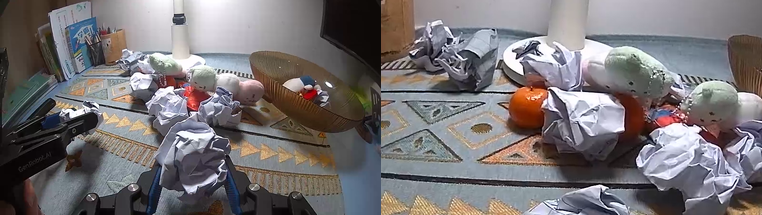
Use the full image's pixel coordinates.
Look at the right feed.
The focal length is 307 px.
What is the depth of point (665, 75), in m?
0.206
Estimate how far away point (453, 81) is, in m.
0.305
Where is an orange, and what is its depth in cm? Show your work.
Pixel: (528, 108)
Edge pixels: (524, 129), (529, 86)
Apparent size = sqrt((529 - 524)**2 + (129 - 86)**2) = 43 px
Actual size ~ 3.7 cm
Distance = focal length * actual size / apparent size = 307 * 3.7 / 43 = 26.4 cm
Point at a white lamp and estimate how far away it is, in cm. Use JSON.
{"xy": [573, 10], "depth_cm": 35.1}
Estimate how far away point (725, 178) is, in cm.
18.0
